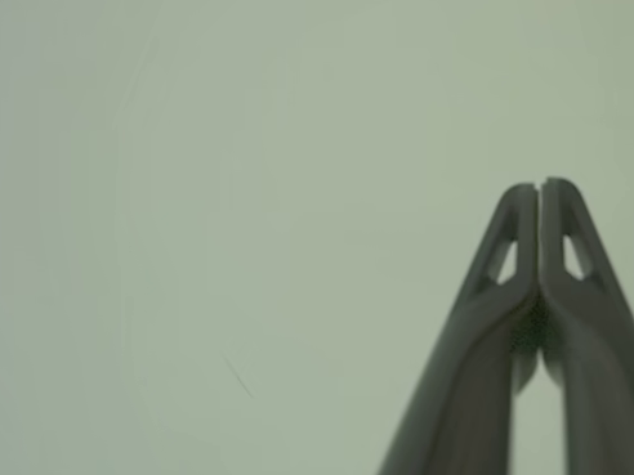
[INFO] true distance the surface at (161, 174) to the surface at (184, 437) (mm): 399
[INFO] depth to the surface at (349, 417) (mm): 861
[INFO] nearer item, the surface at (366, 30) vs the surface at (76, 435): surface at (366, 30)
[INFO] the surface at (54, 121)–the surface at (366, 30) distance (mm): 280
[INFO] farther one between the surface at (184, 437) and the surface at (161, 174): surface at (184, 437)
[INFO] the surface at (103, 388) depth (from camera) (mm): 844
[INFO] the surface at (54, 121) observed depth (mm): 617
